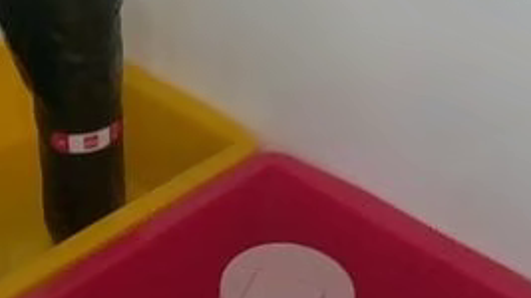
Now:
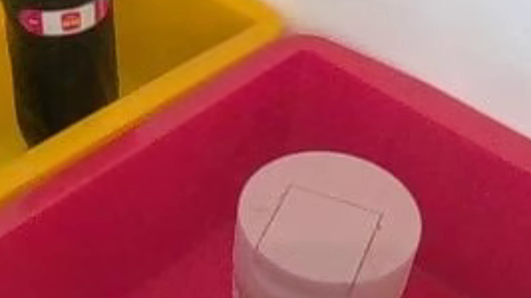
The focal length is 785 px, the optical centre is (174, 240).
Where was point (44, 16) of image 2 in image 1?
[70, 139]
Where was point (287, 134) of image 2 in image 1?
[259, 228]
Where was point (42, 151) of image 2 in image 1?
[70, 244]
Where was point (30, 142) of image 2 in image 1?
[57, 235]
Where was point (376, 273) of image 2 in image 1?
out of view
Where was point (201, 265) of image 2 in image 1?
out of view
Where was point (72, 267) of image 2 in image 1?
out of view
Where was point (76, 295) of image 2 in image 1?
out of view
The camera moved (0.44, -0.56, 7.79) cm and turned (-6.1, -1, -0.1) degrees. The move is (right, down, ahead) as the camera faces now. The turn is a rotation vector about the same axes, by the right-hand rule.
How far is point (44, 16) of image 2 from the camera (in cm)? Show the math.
Match in image 1: (70, 139)
Lens distortion: small
With the camera's turn undone = (70, 139) rotated by (6.1, 1, 0.1) degrees = (82, 53)
Parallax in x = 82 - 44 = 38 px
Pixels from centre = 82 - 174 = -92 px
Depth = (focal length * move right - pixels from centre * move ahead) / parallax = (785 * 0.44 - (-92) * 7.79) / 38 = (345.4 - (-716.68)) / 38 = 1062.08 / 38 = 27.9 cm
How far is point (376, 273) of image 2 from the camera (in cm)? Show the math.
Match in image 1: out of view, so can't triangulate
Estimated depth ≈ 19.7 cm
